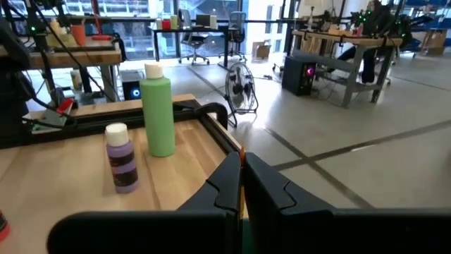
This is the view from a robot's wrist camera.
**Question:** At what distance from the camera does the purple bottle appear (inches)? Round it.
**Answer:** 12 inches

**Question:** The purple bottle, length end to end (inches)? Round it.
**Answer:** 4 inches

